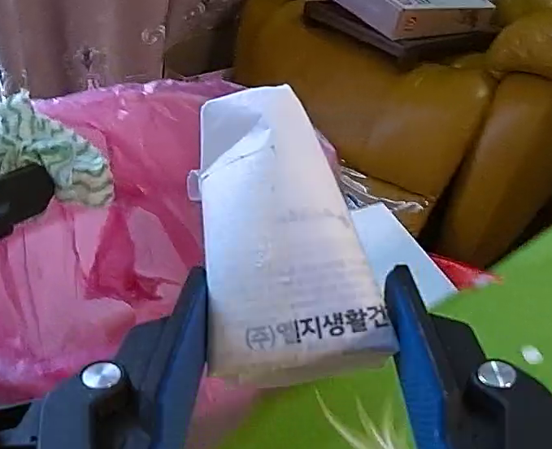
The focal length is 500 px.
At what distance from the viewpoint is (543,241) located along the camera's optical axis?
0.30 meters

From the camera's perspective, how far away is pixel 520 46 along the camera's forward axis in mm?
804

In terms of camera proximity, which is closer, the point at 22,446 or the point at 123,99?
the point at 22,446

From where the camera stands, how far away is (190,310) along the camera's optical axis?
0.339 feet

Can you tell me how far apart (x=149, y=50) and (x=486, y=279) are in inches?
43.75

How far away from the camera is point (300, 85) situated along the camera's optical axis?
108.6 centimetres

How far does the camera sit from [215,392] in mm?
181

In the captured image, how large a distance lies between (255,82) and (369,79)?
352mm

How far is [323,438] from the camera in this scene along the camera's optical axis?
7.94 inches

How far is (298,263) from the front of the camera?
0.11 metres

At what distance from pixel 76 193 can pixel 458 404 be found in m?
0.14

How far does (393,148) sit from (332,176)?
879 millimetres

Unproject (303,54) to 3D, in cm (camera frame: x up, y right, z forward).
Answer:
(37.4, 6.0, 106.7)

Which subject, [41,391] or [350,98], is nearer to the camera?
[41,391]

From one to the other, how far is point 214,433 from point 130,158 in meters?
0.21

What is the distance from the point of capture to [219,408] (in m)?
0.18

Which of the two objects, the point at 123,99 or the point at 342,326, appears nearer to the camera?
the point at 342,326

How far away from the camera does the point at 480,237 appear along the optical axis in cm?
96.2

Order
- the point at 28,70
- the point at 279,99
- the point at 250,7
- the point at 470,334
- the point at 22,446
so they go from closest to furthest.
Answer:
the point at 22,446 → the point at 470,334 → the point at 279,99 → the point at 28,70 → the point at 250,7

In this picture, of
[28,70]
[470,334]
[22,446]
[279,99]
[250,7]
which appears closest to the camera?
[22,446]

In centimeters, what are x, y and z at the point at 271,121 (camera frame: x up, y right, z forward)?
(2.5, -0.1, 11.9)

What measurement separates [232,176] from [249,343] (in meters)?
0.04

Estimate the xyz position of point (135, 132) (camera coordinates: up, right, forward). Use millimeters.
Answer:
(62, -98, 334)
